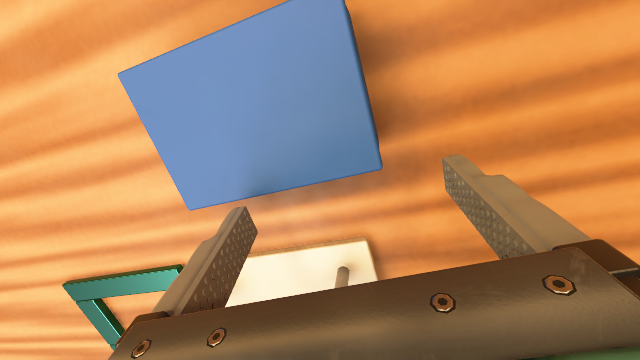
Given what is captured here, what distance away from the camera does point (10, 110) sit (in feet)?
0.726

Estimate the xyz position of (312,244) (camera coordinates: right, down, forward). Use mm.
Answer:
(-6, 53, 218)

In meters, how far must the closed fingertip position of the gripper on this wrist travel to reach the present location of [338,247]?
0.070

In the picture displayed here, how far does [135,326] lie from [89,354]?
43.0cm

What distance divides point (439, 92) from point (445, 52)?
0.85 inches

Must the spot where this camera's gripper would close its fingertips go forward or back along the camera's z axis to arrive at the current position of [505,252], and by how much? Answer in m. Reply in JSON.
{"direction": "back", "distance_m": 0.062}

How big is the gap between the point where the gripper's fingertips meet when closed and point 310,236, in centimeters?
7.8

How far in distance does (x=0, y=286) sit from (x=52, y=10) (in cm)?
35.8

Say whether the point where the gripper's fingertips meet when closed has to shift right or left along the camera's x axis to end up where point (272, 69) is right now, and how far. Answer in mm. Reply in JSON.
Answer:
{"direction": "left", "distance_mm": 36}

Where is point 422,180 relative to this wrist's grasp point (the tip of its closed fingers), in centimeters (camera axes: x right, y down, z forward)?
(5.8, -1.0, 3.1)

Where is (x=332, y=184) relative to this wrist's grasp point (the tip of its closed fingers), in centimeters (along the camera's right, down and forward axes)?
(-0.3, -0.7, 4.4)

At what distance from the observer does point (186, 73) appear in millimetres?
141

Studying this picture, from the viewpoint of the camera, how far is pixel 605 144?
15.5 centimetres

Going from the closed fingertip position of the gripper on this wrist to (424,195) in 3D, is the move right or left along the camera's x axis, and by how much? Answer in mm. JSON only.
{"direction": "right", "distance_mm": 61}

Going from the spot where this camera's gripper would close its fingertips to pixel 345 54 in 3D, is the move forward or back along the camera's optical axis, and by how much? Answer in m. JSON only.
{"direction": "back", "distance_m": 0.028}

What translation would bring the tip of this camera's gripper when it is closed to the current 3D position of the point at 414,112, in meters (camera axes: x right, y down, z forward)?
(0.046, -0.052, 0.015)

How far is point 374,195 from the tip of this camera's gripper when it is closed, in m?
0.050

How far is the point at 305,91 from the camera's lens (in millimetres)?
134

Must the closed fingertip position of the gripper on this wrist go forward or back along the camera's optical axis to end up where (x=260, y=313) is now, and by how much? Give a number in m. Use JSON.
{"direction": "back", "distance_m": 0.088}

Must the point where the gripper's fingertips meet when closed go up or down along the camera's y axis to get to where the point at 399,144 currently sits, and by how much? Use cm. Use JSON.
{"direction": "up", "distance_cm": 3.4}
